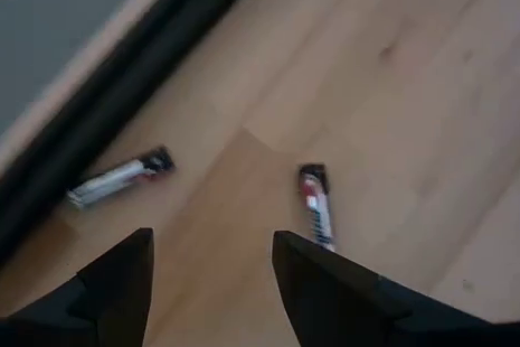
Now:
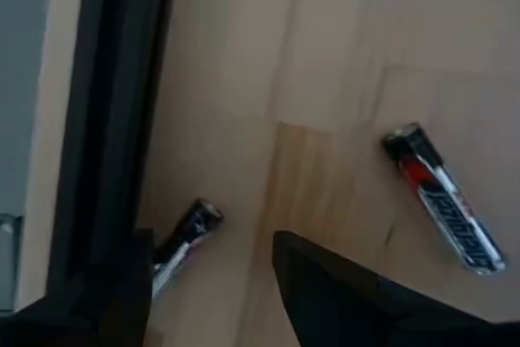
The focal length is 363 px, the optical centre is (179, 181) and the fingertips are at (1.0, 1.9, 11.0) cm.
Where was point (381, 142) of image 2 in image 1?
[299, 169]
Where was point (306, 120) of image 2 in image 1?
[261, 134]
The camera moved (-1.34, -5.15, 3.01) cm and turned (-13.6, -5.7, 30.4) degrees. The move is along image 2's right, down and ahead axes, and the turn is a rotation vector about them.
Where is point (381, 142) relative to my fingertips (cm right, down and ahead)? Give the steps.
Same point in image 1: (299, 169)
Lens distortion: small
Without the rotation = (299, 169) rotated by (13.6, 5.7, -30.4) degrees = (298, 6)
Shift in y = 6 - 142 = -136 px
Pixels from centre = 6 - 181 = -175 px
Depth = (focal length · move down - pixels from centre · move ahead) / shift = (363 · (-5.15) - (-175) · 3.01) / (-136) = (-1869.45 - (-526.75)) / (-136) = -1342.7 / (-136) = 9.9 cm
Right of the camera = (x - centre x) · depth / focal length = (381 - 179) · 9.9 / 363 = 5.5 cm
Down from the camera = (y - centre y) · depth / focal length = (142 - 181) · 9.9 / 363 = -1.1 cm
Offset = (right, down, depth) - fingertips = (5.5, -1.1, 9.9) - (1.0, 1.9, 11.0) = (4.5, -3.0, -1.1) cm
If I closed now, would that point be between the fingertips? no
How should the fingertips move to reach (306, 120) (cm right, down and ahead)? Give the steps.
Same point in image 1: (261, 134)
Lens distortion: small
Without the rotation = (261, 134) rotated by (13.6, 5.7, -30.4) degrees = (243, -6)
Shift in y = -6 - 120 = -126 px
Pixels from centre = -6 - 181 = -187 px
Depth = (focal length · move down - pixels from centre · move ahead) / shift = (363 · (-5.15) - (-187) · 3.01) / (-126) = (-1869.45 - (-562.87)) / (-126) = -1306.58 / (-126) = 10.4 cm
Right of the camera = (x - centre x) · depth / focal length = (306 - 179) · 10.4 / 363 = 3.6 cm
Down from the camera = (y - centre y) · depth / focal length = (120 - 181) · 10.4 / 363 = -1.7 cm
Offset = (right, down, depth) - fingertips = (3.6, -1.7, 10.4) - (1.0, 1.9, 11.0) = (2.6, -3.6, -0.6) cm
If I closed now, would that point be between the fingertips? no
